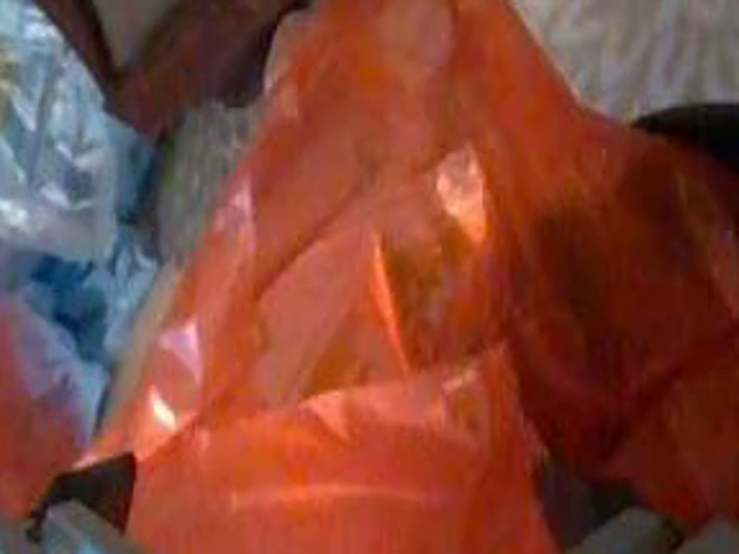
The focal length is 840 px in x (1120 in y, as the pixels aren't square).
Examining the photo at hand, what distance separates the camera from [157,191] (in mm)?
1209

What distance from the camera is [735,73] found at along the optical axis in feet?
1.999

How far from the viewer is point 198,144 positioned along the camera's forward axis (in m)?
1.149

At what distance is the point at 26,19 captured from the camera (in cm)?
105.3

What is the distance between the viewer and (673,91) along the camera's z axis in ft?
2.085

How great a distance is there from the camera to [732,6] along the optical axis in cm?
61.9
